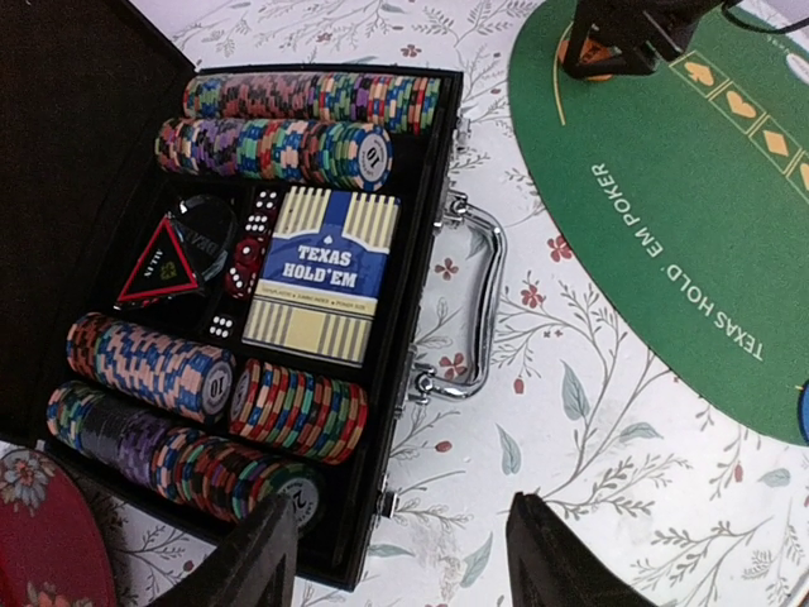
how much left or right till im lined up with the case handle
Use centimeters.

1.2 cm to the right

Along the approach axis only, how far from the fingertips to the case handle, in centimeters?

9.7 cm

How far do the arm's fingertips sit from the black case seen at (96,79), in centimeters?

31.1 cm

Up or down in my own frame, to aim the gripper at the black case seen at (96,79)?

up

